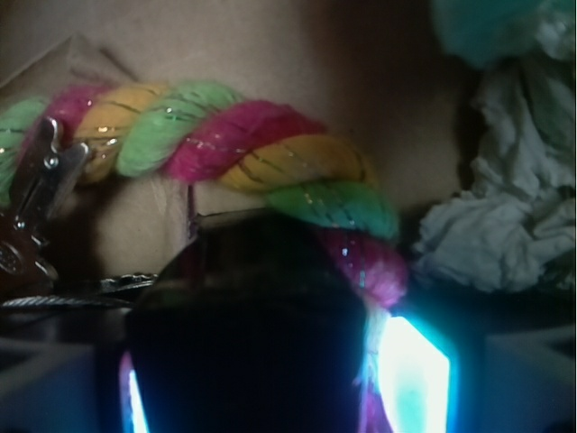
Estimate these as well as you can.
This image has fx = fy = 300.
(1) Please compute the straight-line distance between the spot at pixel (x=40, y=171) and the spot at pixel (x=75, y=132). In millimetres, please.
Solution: ~10mm.
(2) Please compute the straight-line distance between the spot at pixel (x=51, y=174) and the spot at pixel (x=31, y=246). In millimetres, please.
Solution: ~15mm.
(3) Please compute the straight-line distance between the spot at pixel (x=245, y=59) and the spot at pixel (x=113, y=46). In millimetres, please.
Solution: ~28mm.
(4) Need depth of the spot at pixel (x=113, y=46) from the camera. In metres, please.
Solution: ~0.058m.
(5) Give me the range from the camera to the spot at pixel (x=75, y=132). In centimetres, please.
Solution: ~5.3cm.
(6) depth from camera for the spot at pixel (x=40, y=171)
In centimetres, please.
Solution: ~5.2cm.
